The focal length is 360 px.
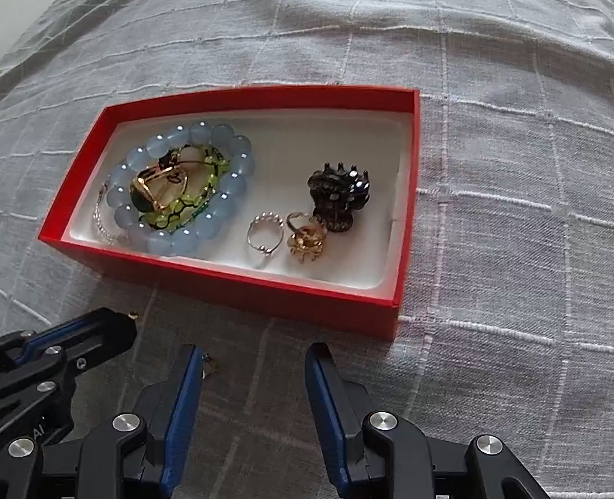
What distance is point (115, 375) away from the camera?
0.564ft

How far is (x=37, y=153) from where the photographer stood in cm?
27.9

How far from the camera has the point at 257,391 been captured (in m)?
0.16

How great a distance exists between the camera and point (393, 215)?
0.425 ft

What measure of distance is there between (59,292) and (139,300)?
0.07 meters

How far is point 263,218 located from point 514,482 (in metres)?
0.13

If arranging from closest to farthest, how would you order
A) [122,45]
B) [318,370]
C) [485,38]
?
[318,370] < [485,38] < [122,45]

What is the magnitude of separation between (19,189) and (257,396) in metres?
0.30

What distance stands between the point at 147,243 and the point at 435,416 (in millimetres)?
148

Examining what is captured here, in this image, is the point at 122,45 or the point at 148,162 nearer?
the point at 148,162

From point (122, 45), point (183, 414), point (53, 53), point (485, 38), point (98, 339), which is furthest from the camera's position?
point (53, 53)

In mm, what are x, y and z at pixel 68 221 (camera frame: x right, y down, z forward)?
(-131, -17, 170)

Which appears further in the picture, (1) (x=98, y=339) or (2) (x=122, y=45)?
(2) (x=122, y=45)

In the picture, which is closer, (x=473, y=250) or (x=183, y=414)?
(x=183, y=414)

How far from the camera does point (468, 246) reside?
0.542 ft

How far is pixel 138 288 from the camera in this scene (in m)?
0.19

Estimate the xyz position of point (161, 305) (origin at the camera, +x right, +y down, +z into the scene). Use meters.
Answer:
(-0.079, 0.030, 0.184)

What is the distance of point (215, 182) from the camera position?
0.16 m

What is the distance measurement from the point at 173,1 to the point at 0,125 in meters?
0.29

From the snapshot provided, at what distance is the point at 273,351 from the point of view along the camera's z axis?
6.39 inches

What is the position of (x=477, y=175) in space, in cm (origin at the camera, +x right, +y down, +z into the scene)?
(9.4, -4.0, 18.0)

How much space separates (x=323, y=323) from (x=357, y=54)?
195mm

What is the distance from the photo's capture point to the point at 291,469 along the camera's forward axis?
13.9cm
